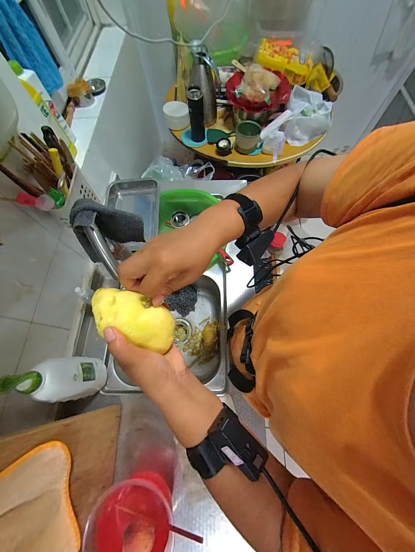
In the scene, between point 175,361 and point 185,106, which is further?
point 185,106

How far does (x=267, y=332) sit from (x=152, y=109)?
1.391 m

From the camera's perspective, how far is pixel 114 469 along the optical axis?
53.5 centimetres

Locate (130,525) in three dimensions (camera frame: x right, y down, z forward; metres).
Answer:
(-0.157, 0.509, 0.454)

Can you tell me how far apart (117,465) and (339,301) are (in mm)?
652

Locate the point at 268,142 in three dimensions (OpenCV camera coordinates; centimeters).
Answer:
(24.2, -53.2, 83.5)

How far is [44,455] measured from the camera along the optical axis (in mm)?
384

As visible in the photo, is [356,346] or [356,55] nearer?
[356,346]

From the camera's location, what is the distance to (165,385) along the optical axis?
0.263 metres

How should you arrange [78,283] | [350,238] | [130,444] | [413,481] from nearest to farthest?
[413,481] < [350,238] < [130,444] < [78,283]

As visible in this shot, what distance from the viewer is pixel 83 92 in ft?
2.365

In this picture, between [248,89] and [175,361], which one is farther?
[248,89]

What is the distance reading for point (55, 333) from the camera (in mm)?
582

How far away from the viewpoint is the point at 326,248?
10.37 inches

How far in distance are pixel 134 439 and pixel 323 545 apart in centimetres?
50.9

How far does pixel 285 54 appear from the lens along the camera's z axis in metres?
0.784

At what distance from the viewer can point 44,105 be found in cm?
54.9

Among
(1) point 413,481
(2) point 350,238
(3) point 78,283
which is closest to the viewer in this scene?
(1) point 413,481

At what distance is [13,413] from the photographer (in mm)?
473

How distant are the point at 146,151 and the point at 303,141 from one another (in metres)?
0.971

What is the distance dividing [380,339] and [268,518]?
0.759 feet

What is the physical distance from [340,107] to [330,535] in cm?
175.2

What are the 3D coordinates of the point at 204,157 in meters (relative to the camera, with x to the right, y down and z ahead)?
(-0.013, -0.523, 0.929)
